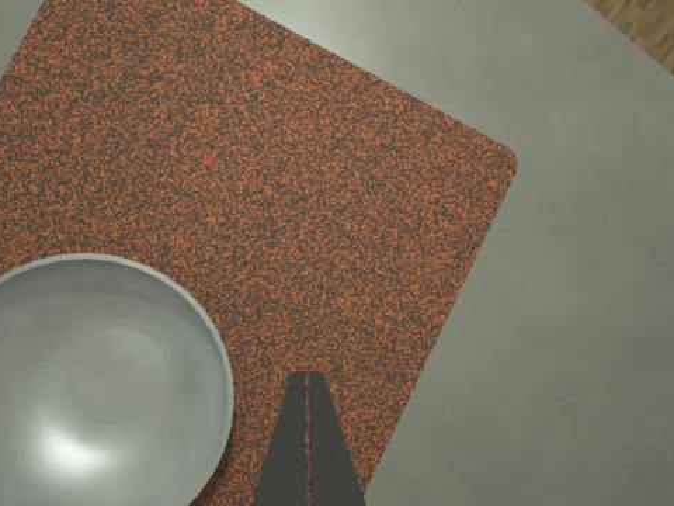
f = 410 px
Q1. Tell me which of the spot at (17, 80) and the spot at (496, 51) is more distant from the lens.
A1. The spot at (496, 51).

Q2. Is the spot at (281, 135) at less than 160mm from the camera?
A2. No.

Q3. What's the 3D distance the bowl near (79, 388) to the spot at (299, 270)? Report lengths in mm. Roughly is fine.
A3. 155mm.

Q4. Please report the distance between the lens and the bowl near (79, 388). Report lengths in mm. Roughly is fine.
A4. 245mm.

Q5. Give me the depth of the spot at (214, 10). Report lengths in mm. Roughly is fine.
A5. 265mm.

Q6. Please report the distance between the lens and the spot at (106, 309). Report lengths in mm. Roughly is fine.
A6. 247mm.

